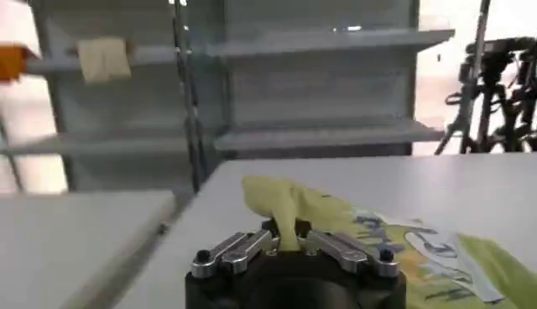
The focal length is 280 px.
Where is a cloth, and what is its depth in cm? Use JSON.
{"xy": [103, 58], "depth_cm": 106.9}
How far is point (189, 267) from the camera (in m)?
0.299
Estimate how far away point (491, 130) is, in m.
1.214
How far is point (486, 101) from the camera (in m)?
1.149
